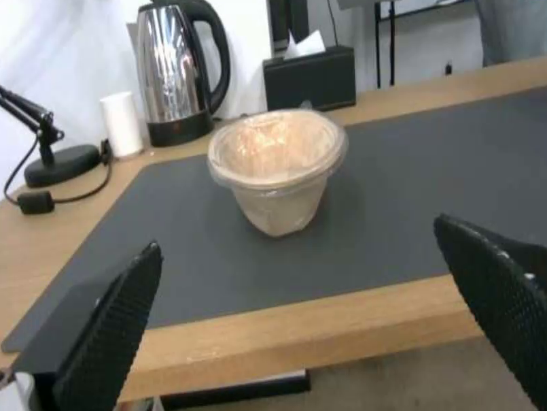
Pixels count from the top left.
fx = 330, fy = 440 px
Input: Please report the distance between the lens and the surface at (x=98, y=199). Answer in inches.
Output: 21.1 inches
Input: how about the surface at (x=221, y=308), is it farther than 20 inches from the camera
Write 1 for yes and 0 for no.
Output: 0
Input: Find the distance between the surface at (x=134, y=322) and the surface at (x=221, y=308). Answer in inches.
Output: 7.0 inches
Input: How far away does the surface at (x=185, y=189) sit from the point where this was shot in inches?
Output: 19.7 inches
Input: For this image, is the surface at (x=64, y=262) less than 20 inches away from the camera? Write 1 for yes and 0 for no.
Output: 1
